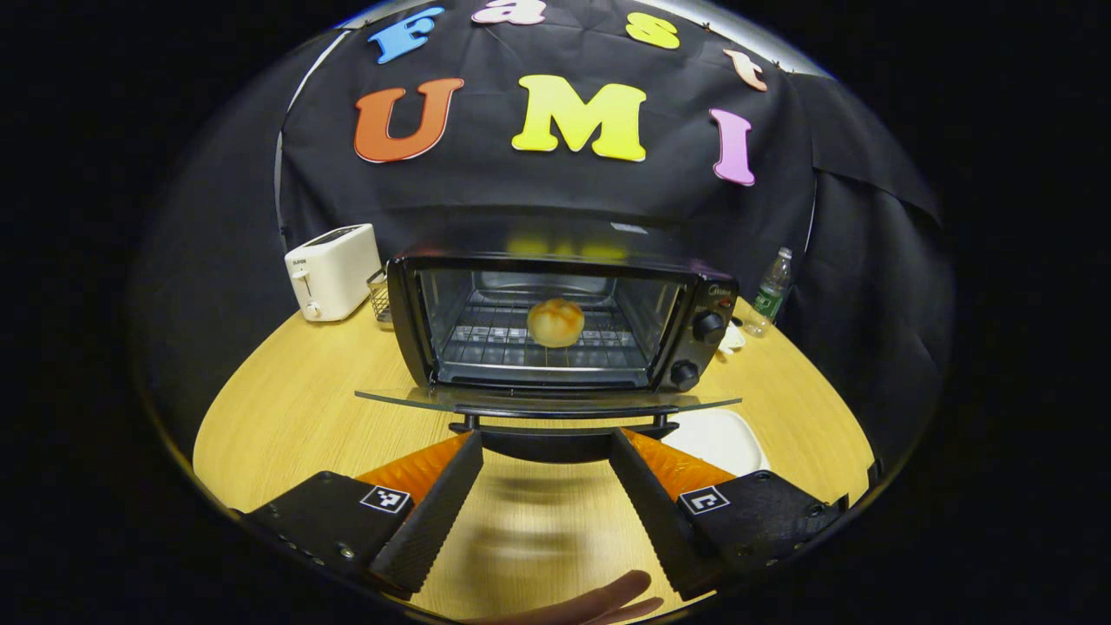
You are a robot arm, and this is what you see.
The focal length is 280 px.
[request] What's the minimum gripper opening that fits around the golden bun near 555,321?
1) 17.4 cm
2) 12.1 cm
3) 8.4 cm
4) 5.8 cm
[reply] 4) 5.8 cm
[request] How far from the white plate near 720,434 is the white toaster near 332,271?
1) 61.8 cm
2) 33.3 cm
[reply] 1) 61.8 cm
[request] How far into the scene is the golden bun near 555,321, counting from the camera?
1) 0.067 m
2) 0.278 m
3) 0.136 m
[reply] 2) 0.278 m
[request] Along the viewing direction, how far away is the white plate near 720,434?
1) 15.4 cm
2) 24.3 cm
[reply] 2) 24.3 cm
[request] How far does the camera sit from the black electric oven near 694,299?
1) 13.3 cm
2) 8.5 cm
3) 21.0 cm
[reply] 3) 21.0 cm
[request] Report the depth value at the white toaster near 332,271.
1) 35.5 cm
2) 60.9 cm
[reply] 1) 35.5 cm
